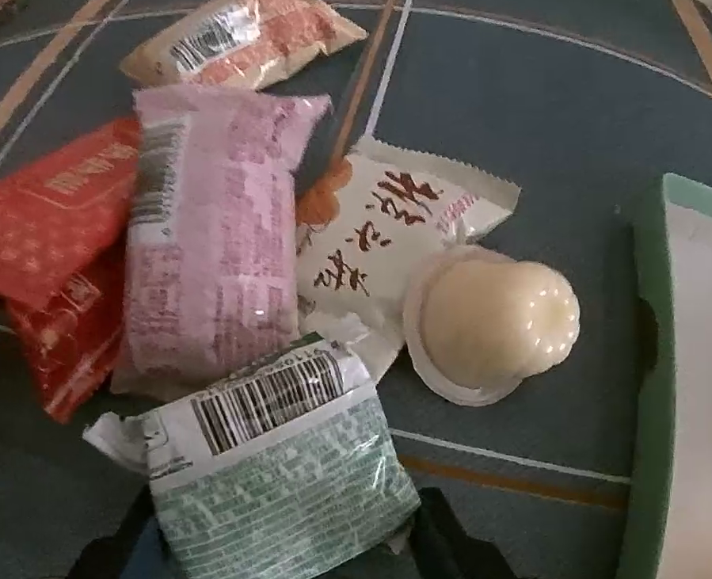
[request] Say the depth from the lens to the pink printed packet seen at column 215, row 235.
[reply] Close to 12.2 cm.
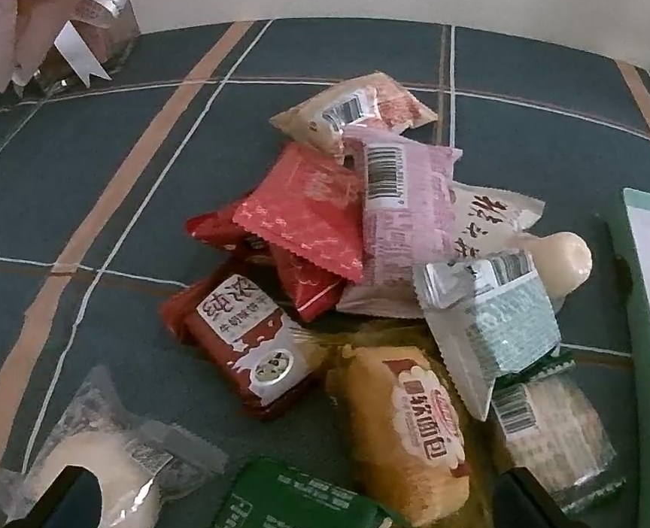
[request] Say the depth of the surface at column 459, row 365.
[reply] Close to 18.4 cm.
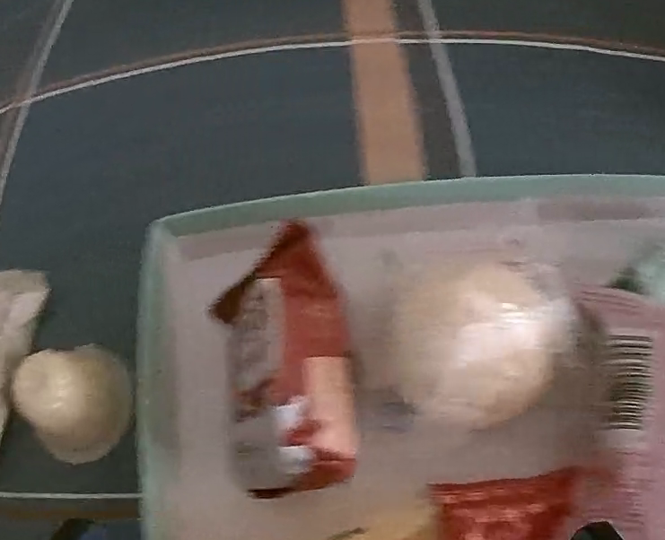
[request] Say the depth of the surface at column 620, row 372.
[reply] Close to 15.1 cm.
